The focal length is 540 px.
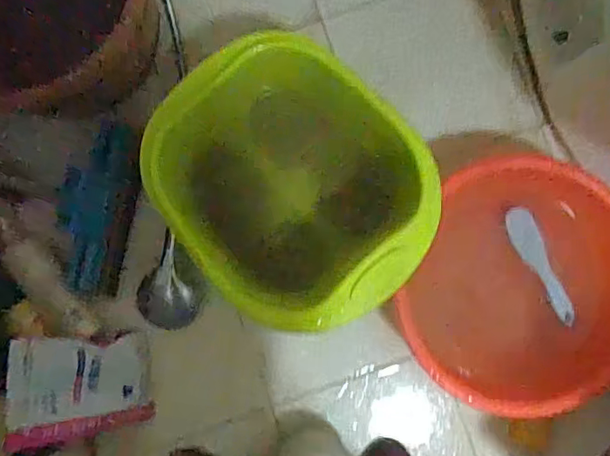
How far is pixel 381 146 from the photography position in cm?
73.7

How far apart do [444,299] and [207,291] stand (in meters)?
0.425

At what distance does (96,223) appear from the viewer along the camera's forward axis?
35.05 inches

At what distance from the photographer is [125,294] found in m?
0.901

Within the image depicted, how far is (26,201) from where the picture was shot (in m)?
0.924

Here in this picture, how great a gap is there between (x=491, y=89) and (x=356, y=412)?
61.3cm

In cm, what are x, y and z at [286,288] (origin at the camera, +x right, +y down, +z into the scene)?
(-3.2, 10.3, 92.0)

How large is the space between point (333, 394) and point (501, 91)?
607mm

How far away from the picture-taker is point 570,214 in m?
0.866

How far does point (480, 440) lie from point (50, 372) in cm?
71.3

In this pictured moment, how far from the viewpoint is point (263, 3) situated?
98.0 centimetres

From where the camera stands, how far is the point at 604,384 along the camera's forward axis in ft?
2.861

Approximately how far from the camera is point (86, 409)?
82.2 cm

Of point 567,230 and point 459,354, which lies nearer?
point 567,230

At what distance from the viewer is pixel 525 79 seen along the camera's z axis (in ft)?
3.119

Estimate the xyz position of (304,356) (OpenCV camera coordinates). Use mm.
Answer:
(-1, 223, 942)

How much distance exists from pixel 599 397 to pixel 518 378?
0.404ft

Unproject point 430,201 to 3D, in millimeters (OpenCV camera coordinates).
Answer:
(164, -35, 714)

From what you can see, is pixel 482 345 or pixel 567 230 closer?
pixel 567 230

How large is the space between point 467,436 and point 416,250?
425 mm
